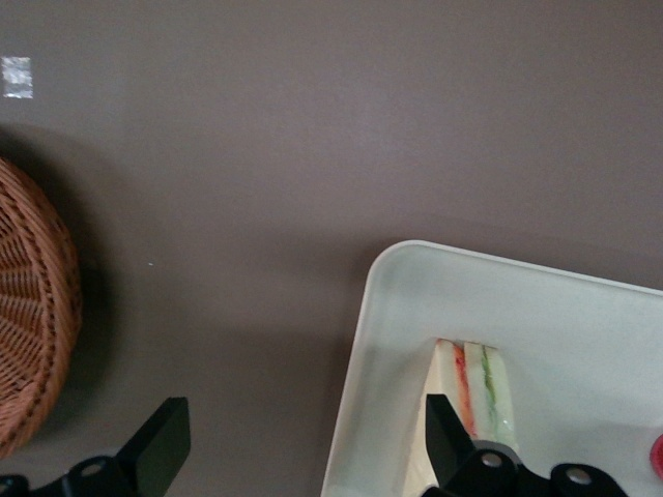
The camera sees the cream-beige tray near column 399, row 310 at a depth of 11.8 inches.
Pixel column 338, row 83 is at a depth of 11.1 inches.
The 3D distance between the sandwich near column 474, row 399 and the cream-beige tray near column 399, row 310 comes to 3.1 inches.
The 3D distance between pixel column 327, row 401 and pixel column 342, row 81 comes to 9.6 inches.
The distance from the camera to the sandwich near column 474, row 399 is 10.6 inches.
